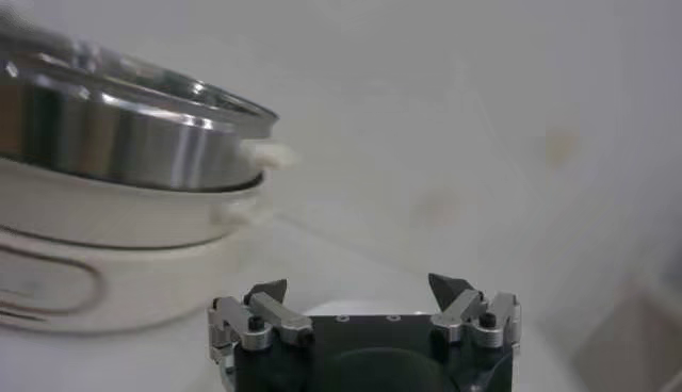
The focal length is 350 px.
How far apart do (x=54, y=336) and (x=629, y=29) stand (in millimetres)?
850

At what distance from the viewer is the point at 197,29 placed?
2.233 feet

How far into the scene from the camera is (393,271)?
2.276ft

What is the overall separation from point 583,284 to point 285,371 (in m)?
0.687

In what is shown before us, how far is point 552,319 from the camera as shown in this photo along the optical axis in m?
0.654

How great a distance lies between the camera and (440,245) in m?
0.670

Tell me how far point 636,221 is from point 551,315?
22.2cm

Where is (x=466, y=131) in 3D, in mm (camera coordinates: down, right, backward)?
(-128, 220, -631)

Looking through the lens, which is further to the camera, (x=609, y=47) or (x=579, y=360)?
(x=579, y=360)

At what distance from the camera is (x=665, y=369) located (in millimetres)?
620

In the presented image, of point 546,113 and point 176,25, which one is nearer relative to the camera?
point 546,113

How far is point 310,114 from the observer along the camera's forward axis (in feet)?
2.217

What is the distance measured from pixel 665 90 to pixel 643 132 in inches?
2.82

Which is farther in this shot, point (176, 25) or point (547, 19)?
point (176, 25)

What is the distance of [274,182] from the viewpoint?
0.712 m

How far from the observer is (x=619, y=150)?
0.591m

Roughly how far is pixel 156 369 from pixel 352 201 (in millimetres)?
449

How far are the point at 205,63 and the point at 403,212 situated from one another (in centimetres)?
48.7

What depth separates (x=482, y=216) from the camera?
649 mm

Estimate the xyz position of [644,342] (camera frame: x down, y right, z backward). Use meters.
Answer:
(0.251, 0.539, -0.624)

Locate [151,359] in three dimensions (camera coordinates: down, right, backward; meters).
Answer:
(0.140, -0.172, -0.311)
